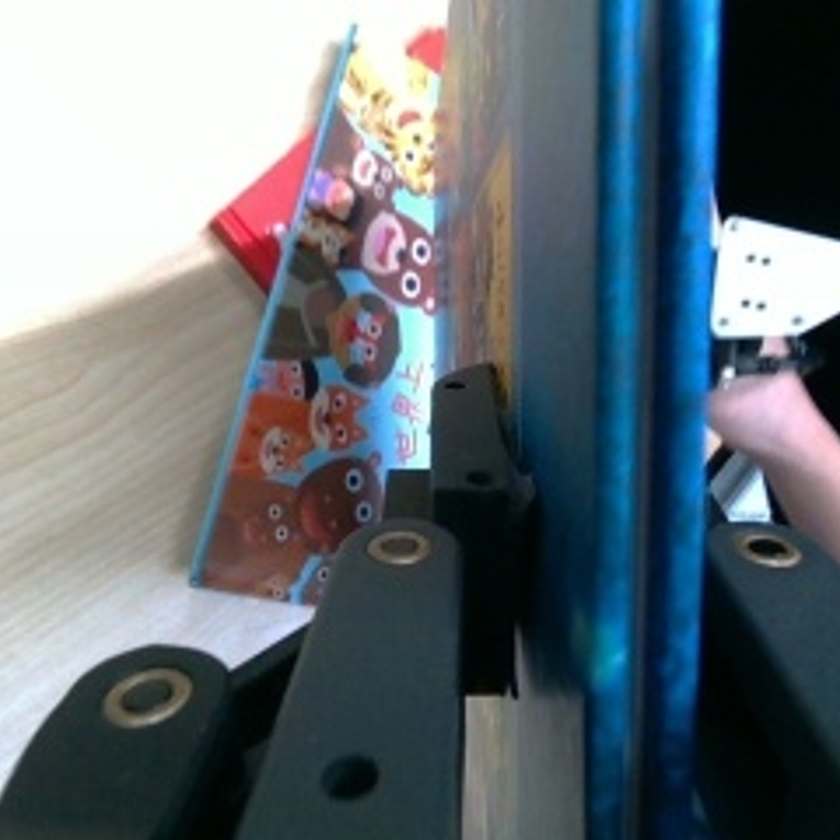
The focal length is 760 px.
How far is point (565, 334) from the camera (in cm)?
7.1
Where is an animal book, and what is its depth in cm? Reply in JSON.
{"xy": [330, 411], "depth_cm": 34.2}
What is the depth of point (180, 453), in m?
0.316
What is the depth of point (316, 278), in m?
0.336
